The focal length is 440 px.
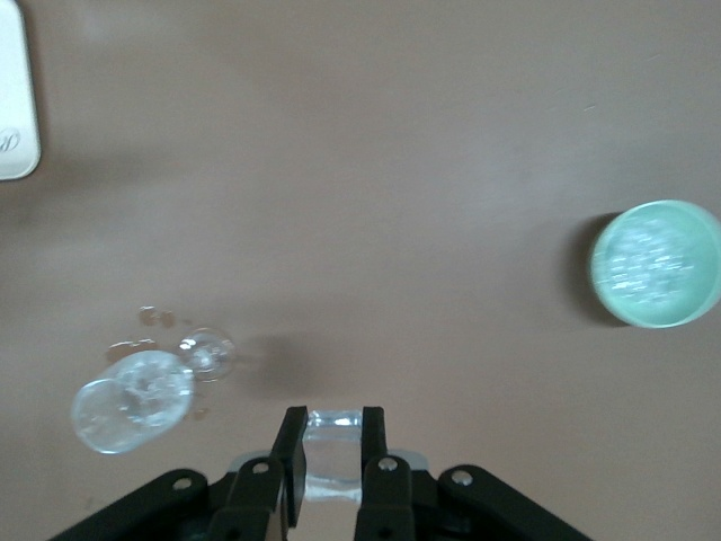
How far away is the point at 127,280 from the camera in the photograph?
54.8 centimetres

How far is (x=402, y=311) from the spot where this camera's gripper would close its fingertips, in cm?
37.4

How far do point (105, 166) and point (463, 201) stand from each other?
44.4 cm

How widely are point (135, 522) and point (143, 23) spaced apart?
23.55 inches

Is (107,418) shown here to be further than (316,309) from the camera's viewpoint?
No

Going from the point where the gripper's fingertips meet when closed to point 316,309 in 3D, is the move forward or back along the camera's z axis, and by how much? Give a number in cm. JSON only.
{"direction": "forward", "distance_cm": 37.5}

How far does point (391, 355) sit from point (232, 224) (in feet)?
0.831

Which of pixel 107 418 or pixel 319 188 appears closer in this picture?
pixel 107 418

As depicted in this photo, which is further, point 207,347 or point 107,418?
point 207,347

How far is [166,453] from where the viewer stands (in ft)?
1.846

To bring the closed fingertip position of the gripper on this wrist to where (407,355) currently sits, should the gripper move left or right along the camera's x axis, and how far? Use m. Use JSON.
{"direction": "right", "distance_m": 0.065}

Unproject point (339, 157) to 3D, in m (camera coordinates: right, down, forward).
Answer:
(-0.028, -0.138, 0.523)

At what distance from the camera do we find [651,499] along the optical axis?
0.535 m

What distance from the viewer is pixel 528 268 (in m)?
0.520

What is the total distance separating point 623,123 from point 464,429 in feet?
1.349

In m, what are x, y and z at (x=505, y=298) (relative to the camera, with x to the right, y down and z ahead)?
(0.171, 0.031, 0.524)

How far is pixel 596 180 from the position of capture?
1.669ft

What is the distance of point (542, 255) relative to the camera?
51.8 cm

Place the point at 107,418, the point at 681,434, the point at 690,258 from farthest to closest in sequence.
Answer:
the point at 681,434, the point at 690,258, the point at 107,418

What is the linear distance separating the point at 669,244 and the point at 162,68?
0.628 m

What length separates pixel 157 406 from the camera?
0.398 metres

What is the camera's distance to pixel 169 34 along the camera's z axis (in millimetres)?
523

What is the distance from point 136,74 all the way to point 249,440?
1.561 ft

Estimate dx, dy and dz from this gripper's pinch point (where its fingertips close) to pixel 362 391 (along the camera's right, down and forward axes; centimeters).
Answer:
(1.0, 8.9, 37.9)

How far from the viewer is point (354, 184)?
0.525 metres

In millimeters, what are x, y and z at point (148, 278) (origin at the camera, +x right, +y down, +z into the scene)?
(-271, 8, 547)

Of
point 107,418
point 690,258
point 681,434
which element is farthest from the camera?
point 681,434
